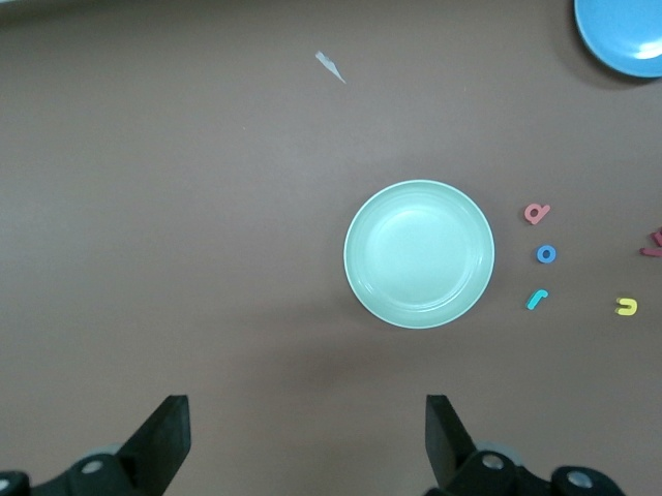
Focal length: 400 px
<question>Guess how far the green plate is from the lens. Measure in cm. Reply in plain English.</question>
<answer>54.4 centimetres or so.</answer>
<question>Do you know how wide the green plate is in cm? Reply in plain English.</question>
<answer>roughly 19.6 centimetres</answer>
